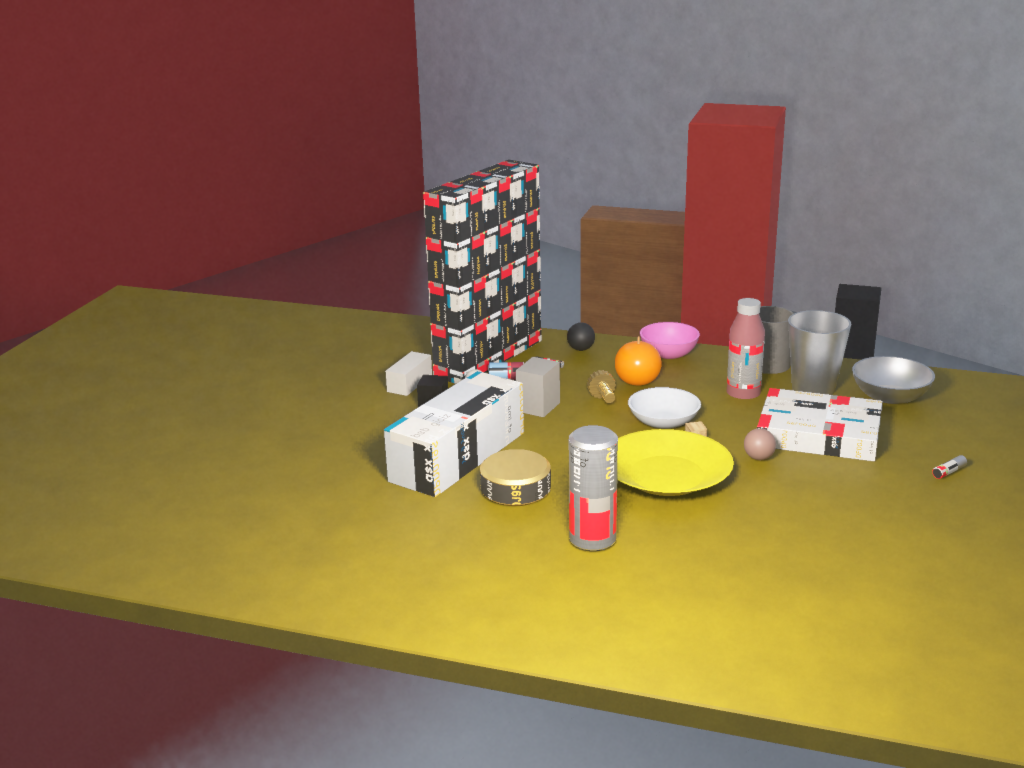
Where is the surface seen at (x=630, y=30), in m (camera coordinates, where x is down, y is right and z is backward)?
(-1.300, 0.436, -4.538)

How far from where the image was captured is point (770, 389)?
65.48 inches

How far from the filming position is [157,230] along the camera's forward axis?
184.33 inches

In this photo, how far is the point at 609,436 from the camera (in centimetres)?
132.8

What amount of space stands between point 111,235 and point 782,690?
390.2 centimetres

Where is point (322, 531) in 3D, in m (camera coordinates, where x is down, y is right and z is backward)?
(0.170, -0.218, -1.419)

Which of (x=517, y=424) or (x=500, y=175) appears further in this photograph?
(x=500, y=175)

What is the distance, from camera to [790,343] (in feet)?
5.560

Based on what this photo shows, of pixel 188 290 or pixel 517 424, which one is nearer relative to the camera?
pixel 517 424

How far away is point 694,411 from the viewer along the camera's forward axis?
1.614 m

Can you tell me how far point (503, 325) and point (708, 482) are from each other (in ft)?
1.513

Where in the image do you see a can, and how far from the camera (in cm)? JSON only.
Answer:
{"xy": [515, 477], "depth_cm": 145.1}

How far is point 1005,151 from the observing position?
12.201 feet

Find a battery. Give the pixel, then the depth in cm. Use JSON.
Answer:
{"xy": [505, 369], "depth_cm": 176.2}

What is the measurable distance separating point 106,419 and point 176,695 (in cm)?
109.9

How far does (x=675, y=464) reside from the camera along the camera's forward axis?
153.4 centimetres

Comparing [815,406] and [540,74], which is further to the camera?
[540,74]

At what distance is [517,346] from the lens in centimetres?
185.2

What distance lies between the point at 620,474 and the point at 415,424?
256 millimetres
